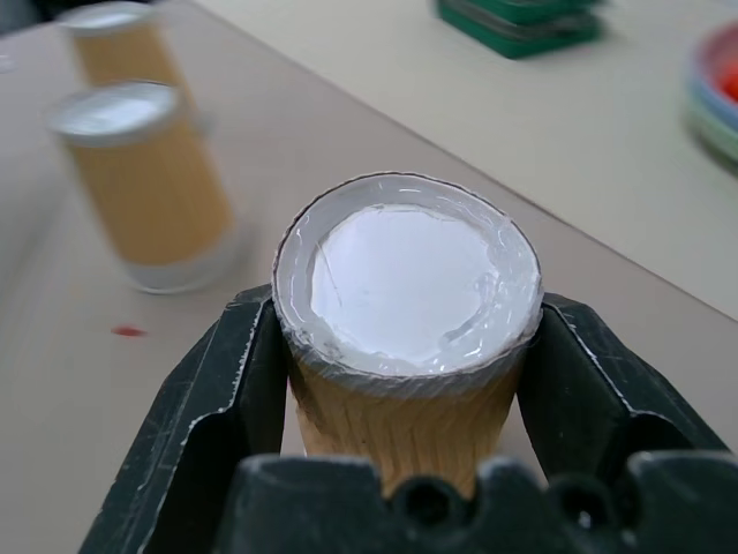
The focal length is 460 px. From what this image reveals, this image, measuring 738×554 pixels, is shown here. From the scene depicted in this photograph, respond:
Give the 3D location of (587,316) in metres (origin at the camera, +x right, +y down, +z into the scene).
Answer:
(0.039, 0.007, 0.079)

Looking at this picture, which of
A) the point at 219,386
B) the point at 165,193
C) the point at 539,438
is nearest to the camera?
the point at 219,386

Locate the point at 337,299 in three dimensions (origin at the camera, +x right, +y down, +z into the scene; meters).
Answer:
(-0.005, 0.005, 0.083)

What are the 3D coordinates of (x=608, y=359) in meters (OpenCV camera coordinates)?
(0.036, 0.013, 0.068)

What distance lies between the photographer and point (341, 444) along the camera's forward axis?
8.6 cm

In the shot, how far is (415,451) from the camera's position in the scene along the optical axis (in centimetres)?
8.1

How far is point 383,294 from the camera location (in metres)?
0.08

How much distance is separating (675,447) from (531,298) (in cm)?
3.0

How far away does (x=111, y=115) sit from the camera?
199mm

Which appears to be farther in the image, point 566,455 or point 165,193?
point 165,193

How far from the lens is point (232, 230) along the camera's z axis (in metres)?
0.25

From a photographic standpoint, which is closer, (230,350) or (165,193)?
(230,350)

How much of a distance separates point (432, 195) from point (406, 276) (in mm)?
22

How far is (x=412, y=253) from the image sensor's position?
90 mm

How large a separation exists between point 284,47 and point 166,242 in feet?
1.14

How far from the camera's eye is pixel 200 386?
0.06 metres

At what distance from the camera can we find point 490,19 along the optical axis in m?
0.41

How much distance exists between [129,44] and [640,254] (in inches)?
12.90

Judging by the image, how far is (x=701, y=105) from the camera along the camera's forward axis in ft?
0.95

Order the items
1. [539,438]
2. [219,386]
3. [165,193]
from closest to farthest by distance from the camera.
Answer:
1. [219,386]
2. [539,438]
3. [165,193]

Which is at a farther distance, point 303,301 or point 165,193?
point 165,193

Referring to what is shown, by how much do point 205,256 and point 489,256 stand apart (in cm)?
17.5

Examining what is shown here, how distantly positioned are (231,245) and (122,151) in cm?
7.5
